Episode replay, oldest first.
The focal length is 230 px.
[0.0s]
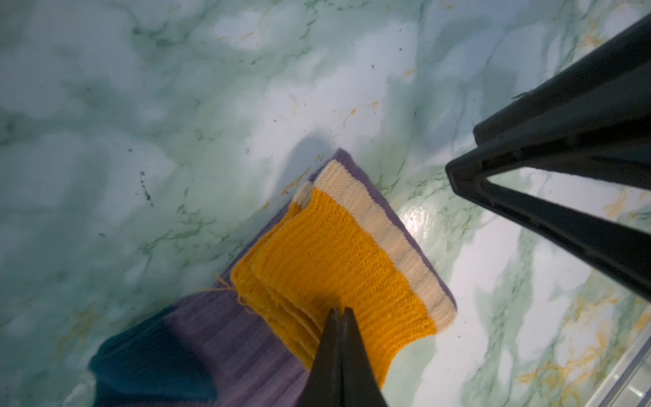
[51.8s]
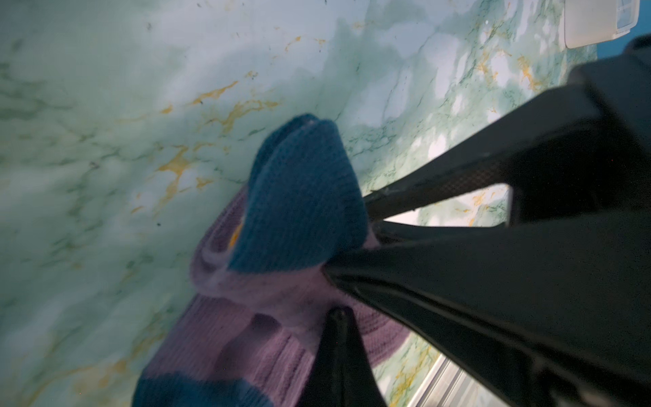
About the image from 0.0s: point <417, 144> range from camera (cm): 12.4
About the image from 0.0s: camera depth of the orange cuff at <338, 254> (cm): 9.6
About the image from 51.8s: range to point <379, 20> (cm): 12.8
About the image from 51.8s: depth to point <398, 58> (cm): 13.8
